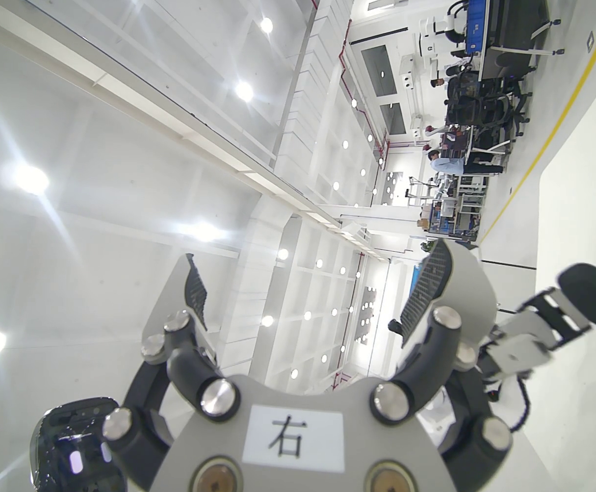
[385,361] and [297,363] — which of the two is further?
[385,361]

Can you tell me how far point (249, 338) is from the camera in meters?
4.54

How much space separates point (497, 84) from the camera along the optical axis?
3.12 m

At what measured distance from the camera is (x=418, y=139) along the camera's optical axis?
7138 mm

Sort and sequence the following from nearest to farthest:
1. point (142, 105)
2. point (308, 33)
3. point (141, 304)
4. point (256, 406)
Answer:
1. point (256, 406)
2. point (142, 105)
3. point (141, 304)
4. point (308, 33)

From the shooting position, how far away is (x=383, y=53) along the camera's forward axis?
5672 millimetres

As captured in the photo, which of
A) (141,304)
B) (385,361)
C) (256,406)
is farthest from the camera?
(385,361)

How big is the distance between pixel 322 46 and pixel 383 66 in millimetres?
2412

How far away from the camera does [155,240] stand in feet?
10.39

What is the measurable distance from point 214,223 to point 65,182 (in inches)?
79.98

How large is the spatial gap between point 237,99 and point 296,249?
3.09m

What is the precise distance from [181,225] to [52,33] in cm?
250.2

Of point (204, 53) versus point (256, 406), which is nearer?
point (256, 406)

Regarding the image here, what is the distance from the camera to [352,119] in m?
6.40

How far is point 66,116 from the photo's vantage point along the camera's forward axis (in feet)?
7.48

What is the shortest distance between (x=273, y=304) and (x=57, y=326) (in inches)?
136.11

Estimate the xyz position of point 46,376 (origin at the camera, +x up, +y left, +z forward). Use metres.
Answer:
(-1.492, 2.815, 2.336)

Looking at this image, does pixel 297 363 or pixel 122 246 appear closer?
pixel 122 246

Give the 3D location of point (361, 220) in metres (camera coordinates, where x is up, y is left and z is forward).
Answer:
(0.659, -1.515, 5.677)

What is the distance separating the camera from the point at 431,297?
0.329ft

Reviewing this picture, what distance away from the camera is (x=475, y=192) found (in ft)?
16.41

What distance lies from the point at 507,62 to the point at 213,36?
4019mm

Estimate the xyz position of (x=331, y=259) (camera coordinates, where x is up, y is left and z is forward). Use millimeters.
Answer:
(-307, -903, 6582)
